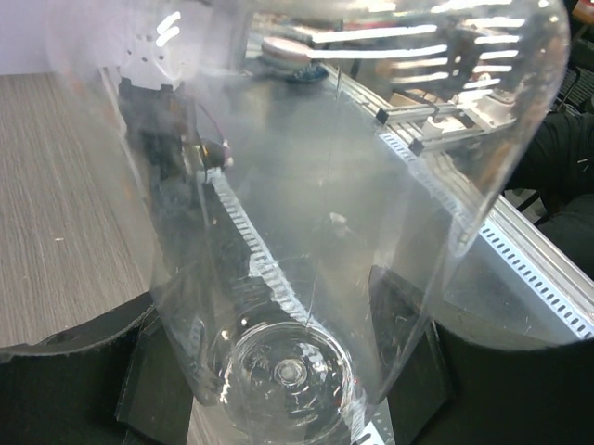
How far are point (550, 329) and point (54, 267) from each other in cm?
63.2

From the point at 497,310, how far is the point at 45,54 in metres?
0.818

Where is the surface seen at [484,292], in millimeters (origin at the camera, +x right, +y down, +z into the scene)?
(264, 97, 514)

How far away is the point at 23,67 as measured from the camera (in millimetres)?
599

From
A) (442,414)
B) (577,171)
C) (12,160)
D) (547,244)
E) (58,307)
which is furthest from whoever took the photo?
(577,171)

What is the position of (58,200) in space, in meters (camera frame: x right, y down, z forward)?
(-0.300, -0.030, 0.451)

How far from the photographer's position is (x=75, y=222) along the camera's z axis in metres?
0.436

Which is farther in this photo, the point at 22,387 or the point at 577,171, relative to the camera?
the point at 577,171

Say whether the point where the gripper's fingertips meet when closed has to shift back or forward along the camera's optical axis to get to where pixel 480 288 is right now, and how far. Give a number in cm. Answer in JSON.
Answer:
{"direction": "forward", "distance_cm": 36.7}

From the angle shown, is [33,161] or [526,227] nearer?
[33,161]

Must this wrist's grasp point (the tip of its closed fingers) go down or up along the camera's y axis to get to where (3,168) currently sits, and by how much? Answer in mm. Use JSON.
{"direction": "up", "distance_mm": 91}

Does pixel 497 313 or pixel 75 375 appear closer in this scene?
pixel 75 375

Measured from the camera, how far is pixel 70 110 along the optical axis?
0.561m

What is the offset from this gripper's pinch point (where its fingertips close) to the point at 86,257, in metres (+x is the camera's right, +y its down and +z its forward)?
(-0.237, 0.019, 0.262)

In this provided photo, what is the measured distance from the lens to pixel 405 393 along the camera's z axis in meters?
0.101

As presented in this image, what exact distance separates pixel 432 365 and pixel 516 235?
2.056 feet

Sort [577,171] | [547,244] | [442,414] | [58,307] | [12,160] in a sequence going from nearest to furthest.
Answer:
[442,414]
[58,307]
[12,160]
[547,244]
[577,171]

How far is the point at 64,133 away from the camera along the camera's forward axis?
20.73 inches

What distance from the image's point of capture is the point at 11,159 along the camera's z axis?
0.474m

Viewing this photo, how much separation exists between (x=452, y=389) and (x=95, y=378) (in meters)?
0.066

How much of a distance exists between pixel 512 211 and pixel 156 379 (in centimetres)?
70.5

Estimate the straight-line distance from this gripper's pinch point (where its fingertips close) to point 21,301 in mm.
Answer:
355

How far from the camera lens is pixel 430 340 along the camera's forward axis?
0.082m

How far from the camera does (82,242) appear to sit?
0.422m

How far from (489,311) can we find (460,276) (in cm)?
5.9

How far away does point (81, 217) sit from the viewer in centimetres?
44.3

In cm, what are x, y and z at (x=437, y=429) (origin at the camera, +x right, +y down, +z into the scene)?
(3.1, 4.5, 8.0)
